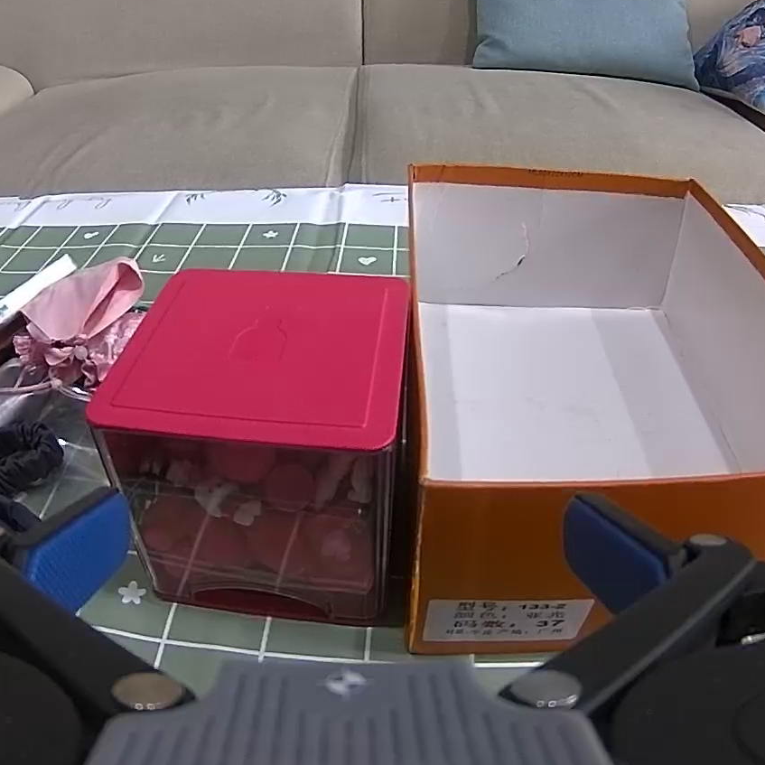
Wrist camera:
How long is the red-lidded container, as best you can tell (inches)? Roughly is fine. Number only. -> 6
